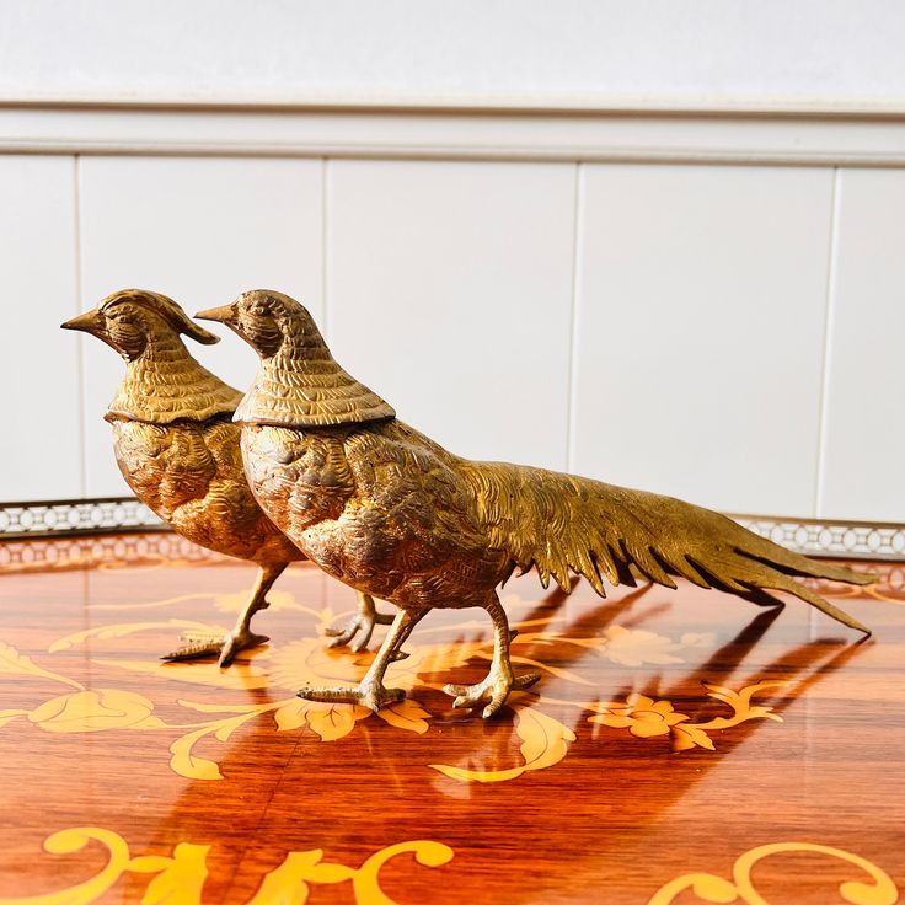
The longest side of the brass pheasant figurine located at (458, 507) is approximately 27.0 cm.
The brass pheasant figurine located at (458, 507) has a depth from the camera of 54.0 cm.
